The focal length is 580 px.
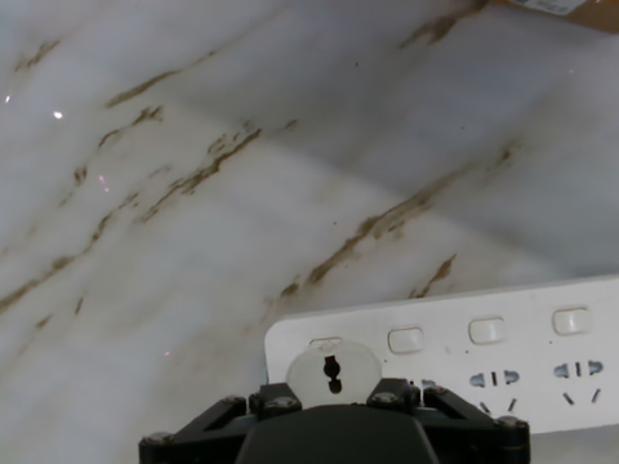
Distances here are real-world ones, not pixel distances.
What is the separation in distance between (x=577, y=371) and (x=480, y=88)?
6.43 inches

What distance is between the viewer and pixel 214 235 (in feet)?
1.139

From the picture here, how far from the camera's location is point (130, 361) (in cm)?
35.2

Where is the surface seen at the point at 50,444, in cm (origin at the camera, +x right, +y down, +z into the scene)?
(-15.4, 12.7, 35.7)

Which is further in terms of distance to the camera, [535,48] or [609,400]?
[535,48]

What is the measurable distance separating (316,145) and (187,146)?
77mm

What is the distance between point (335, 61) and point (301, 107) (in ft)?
0.110

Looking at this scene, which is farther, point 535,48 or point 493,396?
point 535,48

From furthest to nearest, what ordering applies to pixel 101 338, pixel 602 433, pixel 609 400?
pixel 101 338, pixel 602 433, pixel 609 400

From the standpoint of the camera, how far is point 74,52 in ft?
1.183

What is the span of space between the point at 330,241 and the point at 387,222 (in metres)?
0.035

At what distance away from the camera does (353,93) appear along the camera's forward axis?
33.9 centimetres

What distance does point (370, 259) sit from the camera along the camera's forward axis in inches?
13.20

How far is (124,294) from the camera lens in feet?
1.159

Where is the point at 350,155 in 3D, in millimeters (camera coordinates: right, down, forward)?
(24, -45, 338)

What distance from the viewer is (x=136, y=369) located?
1.152ft

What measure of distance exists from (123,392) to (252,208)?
0.439 ft

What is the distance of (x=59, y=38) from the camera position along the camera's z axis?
0.362 metres

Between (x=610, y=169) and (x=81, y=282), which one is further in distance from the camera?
(x=81, y=282)

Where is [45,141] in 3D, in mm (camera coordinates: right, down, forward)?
(-158, -55, 362)

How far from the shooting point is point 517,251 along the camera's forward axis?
1.066 feet

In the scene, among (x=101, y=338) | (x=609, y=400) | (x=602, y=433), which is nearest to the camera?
(x=609, y=400)

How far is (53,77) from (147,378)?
0.189m
